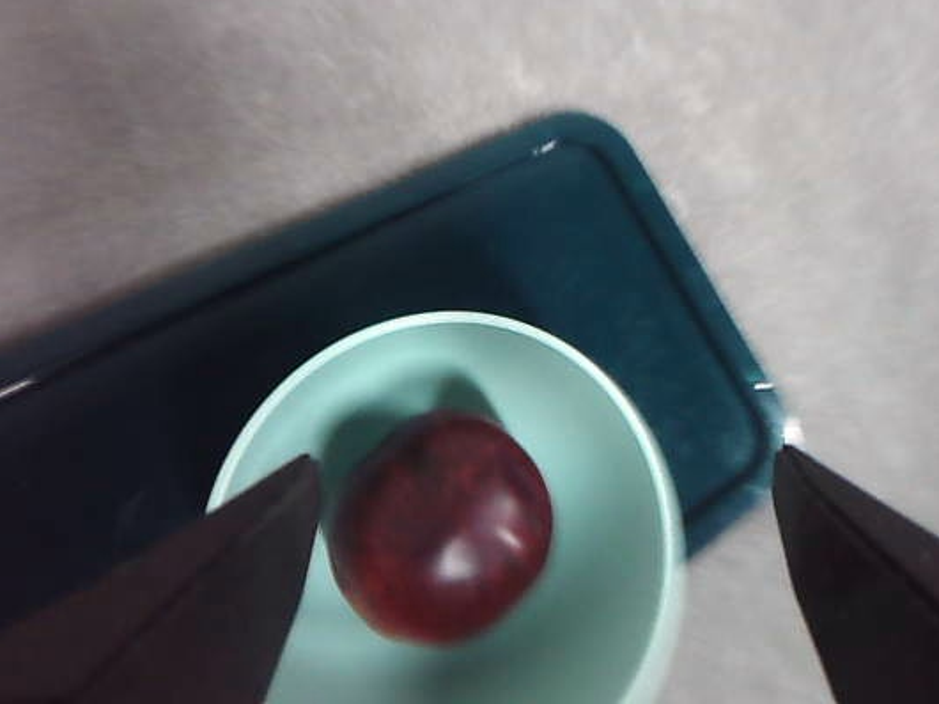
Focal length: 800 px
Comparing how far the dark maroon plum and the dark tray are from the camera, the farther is the dark tray.
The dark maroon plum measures 6 centimeters across.
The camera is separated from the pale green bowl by 23 centimeters.
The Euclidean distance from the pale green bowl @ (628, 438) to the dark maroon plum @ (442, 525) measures 6 centimeters.
